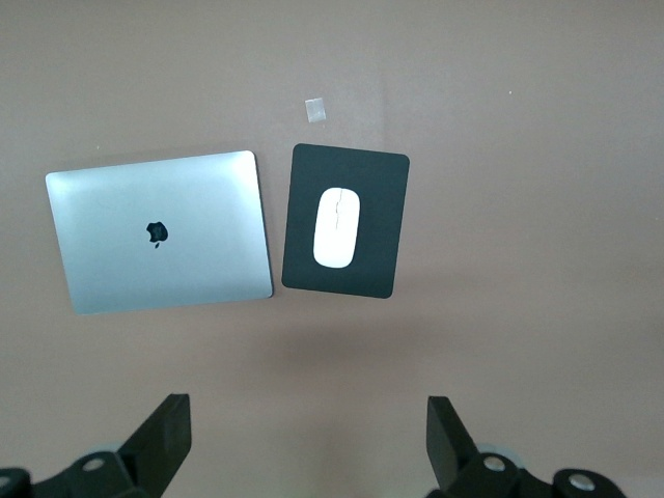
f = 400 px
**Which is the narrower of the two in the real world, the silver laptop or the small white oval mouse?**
small white oval mouse

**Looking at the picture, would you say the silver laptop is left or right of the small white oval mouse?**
left

